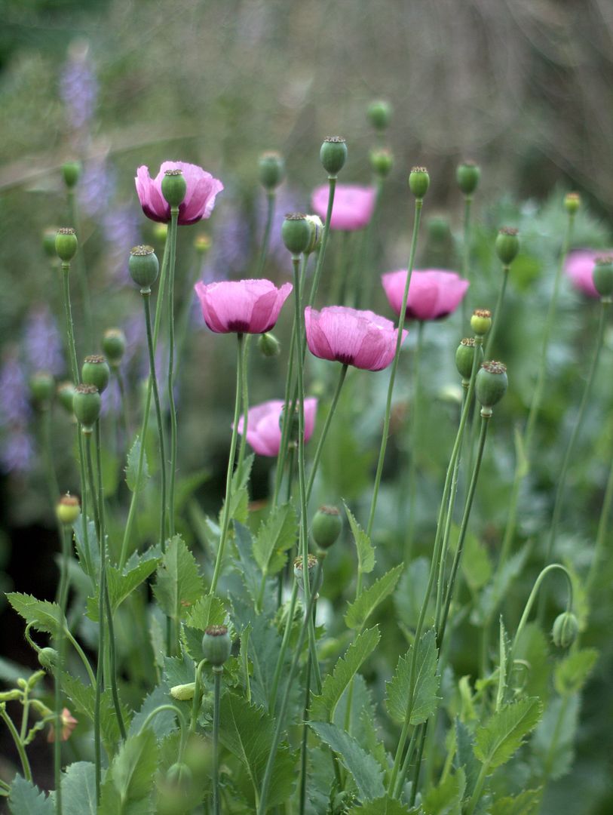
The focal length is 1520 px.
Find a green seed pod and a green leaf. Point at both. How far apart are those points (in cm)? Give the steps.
Green seed pod: at (143, 266), depth ≈ 118.6 cm
Green leaf: at (418, 683), depth ≈ 120.0 cm
Offset in the image plane ≈ 39.3 cm
Depth offset = 120.0 - 118.6 = 1.4 cm
Total distance = sqrt(offset in the image plane^2 + depth offset^2) = sqrt(39.3^2 + 1.4^2) = 39.3 cm
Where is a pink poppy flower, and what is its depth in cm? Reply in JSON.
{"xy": [350, 336], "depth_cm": 122.4}
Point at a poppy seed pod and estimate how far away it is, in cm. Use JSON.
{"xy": [491, 383], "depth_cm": 115.1}
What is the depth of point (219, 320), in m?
1.212
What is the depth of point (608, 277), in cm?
143.6
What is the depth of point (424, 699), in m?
1.194
